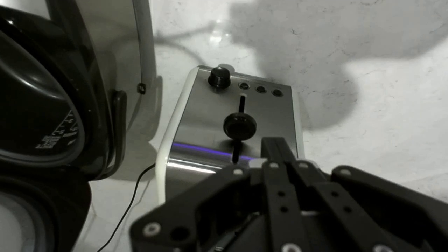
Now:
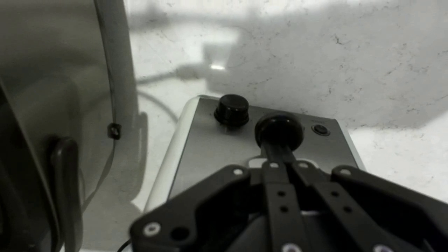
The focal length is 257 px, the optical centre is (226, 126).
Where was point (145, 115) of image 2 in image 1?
[161, 78]
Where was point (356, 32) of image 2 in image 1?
[305, 26]
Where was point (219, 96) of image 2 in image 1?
[212, 66]
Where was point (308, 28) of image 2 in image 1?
[273, 23]
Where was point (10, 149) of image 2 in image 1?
[99, 96]
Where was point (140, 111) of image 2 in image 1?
[157, 75]
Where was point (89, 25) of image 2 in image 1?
[131, 22]
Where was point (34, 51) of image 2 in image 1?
[109, 44]
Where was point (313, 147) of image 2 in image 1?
[269, 105]
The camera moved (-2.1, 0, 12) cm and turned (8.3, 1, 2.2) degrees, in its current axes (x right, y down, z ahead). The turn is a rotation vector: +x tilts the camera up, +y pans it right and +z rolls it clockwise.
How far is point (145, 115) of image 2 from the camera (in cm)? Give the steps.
Same point in image 1: (161, 78)
Lens distortion: small
With the camera's turn undone = (161, 78) rotated by (-8.3, -1, -2.2) degrees = (156, 118)
Parallax in x = 156 - 145 = 11 px
Pixels from centre = 156 - 226 = -70 px
Depth = (focal length * move right - pixels from centre * move ahead) / parallax = (257 * (-2.1) - (-70) * 12) / 11 = (-539.7 - (-840)) / 11 = 300.3 / 11 = 27.3 cm
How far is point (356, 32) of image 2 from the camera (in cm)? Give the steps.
Same point in image 1: (305, 26)
Lens distortion: small
With the camera's turn undone = (305, 26) rotated by (-8.3, -1, -2.2) degrees = (294, 65)
Parallax in x = 294 - 356 = -62 px
Pixels from centre = 294 - 226 = 68 px
Depth = (focal length * move right - pixels from centre * move ahead) / parallax = (257 * (-2.1) - 68 * 12) / (-62) = (-539.7 - 816) / (-62) = -1355.7 / (-62) = 21.9 cm
